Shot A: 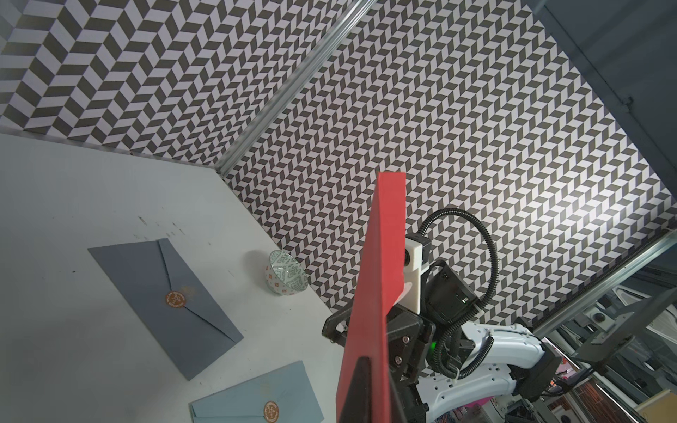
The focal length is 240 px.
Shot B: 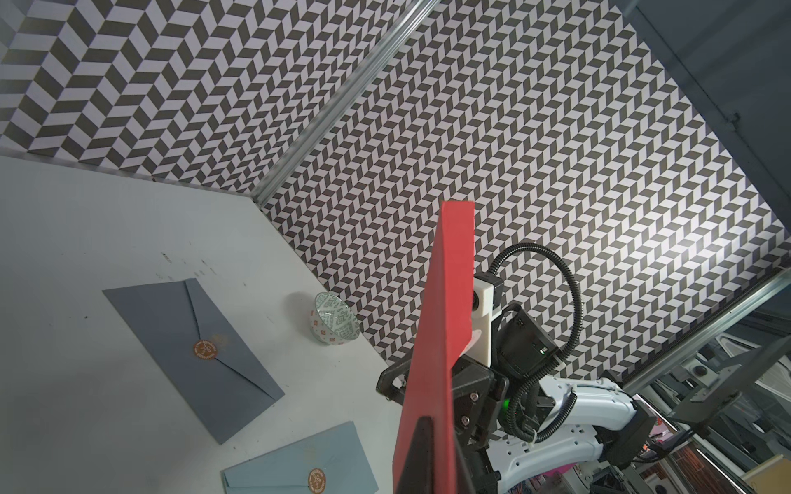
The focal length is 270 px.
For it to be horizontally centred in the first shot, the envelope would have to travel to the right.
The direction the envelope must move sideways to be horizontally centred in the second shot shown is right.
